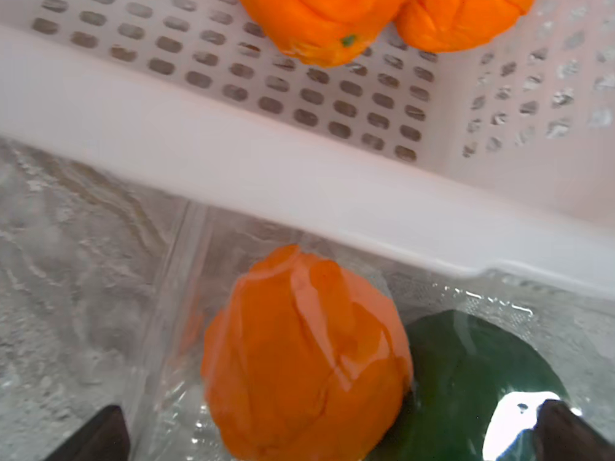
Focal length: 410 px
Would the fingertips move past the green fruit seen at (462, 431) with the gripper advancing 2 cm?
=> yes
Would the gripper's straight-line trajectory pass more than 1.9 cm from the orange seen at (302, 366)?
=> no
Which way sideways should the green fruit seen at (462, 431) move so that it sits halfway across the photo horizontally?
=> left
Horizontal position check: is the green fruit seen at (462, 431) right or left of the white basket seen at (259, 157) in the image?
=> right
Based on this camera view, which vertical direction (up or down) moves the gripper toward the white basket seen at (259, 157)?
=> up
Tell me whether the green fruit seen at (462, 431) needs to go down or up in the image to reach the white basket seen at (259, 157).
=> up
